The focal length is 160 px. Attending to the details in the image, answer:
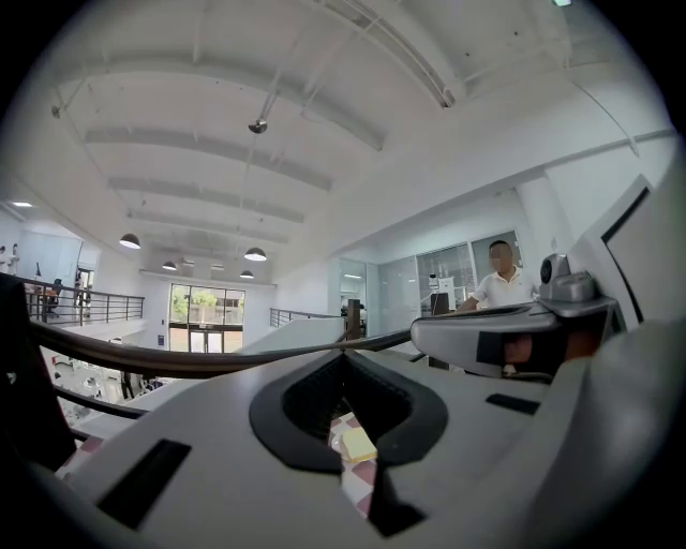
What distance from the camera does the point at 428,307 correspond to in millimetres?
3149

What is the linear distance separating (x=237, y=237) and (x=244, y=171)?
2487 mm

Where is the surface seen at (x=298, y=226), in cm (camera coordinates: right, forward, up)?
(-123.4, 440.4, 131.3)

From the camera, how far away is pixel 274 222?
13.596ft

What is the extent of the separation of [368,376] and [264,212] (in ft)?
14.028

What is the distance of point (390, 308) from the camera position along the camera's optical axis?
3866mm

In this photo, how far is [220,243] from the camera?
183.48 inches

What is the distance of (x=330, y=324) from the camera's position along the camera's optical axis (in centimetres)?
228.2

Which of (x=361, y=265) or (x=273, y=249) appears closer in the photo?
(x=361, y=265)

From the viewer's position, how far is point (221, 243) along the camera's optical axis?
183.67 inches

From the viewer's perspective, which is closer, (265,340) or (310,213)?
(265,340)

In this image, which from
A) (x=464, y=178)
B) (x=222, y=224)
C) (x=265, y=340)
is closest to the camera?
(x=464, y=178)

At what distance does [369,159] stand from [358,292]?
2907 mm

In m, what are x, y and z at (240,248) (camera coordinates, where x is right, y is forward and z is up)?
(-3.508, 5.033, 0.858)

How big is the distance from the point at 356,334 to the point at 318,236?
216.7cm

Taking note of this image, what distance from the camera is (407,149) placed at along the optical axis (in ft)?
5.759

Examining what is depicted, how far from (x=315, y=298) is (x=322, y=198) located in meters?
2.304

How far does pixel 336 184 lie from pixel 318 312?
277.0 centimetres

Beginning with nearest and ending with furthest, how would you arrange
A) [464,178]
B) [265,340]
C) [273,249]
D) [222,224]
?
[464,178] < [265,340] < [222,224] < [273,249]

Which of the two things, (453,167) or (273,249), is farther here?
(273,249)

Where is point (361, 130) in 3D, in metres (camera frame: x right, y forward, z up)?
(0.285, 1.876, 2.062)

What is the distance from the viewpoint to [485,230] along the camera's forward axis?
2.394 m

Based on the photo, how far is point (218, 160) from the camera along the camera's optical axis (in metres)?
2.139
